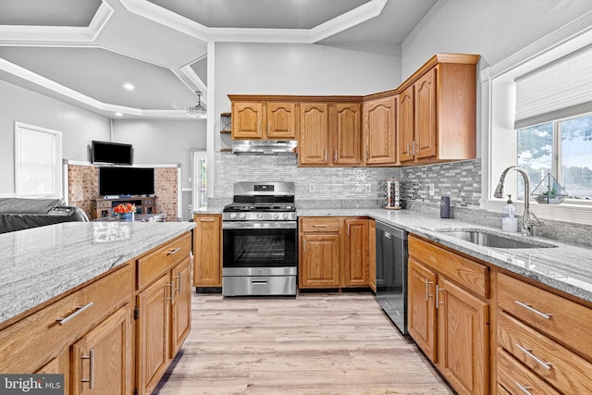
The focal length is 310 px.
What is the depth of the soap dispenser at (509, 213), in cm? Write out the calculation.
Edges: (510, 194), (510, 232)
Physical size ≈ 23.4 cm
Size in the image = 232 - 194 = 38 px
Depth = focal length * physical size / size in the image = 310 * 23.4 / 38 = 190.9 cm
